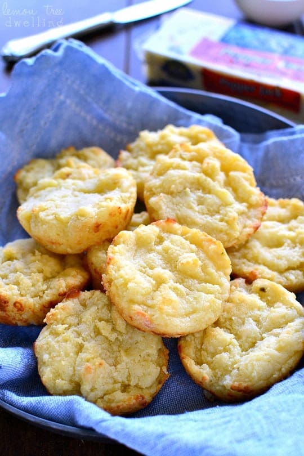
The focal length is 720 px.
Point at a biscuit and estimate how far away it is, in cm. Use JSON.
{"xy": [99, 354], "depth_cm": 36.0}
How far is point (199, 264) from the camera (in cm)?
37.2
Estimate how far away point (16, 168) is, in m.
0.470
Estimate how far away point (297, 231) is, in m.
0.423
